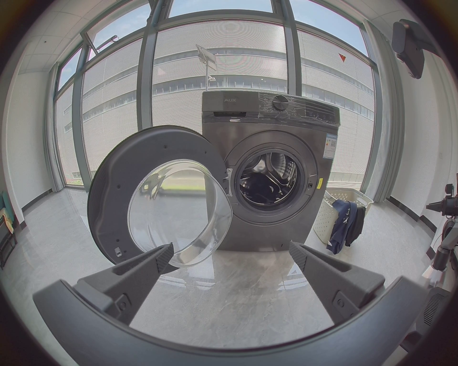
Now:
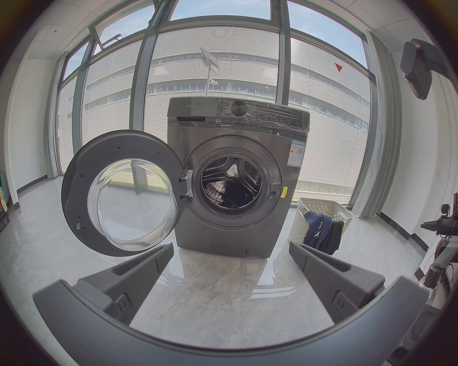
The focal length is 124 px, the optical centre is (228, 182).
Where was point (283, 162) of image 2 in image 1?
[319, 155]
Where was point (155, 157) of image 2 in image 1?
[202, 156]
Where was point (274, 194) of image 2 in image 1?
[311, 186]
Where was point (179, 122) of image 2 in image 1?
[217, 118]
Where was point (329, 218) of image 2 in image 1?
[354, 204]
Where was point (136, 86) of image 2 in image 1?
[141, 87]
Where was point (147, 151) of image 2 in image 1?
[195, 150]
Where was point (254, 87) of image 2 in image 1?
[265, 81]
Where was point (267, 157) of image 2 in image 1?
[306, 151]
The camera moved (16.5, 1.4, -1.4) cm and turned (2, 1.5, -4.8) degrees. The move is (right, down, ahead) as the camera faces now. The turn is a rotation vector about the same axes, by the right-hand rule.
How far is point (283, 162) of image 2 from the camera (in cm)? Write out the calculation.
Match in image 1: (319, 155)
Lens distortion: too large to triangulate
Depth by eye ≈ 48.4 cm
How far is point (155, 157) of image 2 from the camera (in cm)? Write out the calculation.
Match in image 1: (202, 156)
Lens distortion: too large to triangulate
Depth by eye ≈ 37.0 cm
